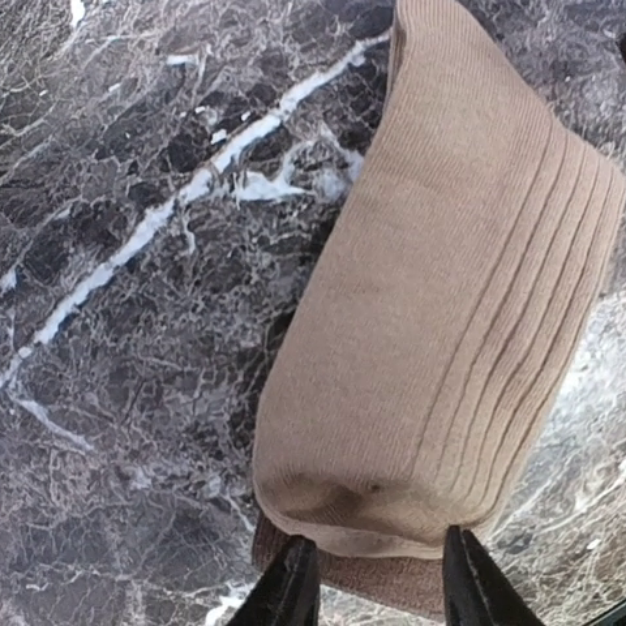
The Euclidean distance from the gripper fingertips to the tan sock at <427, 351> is 0.052m.
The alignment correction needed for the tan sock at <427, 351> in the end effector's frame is 0.013m to the right and 0.027m up.
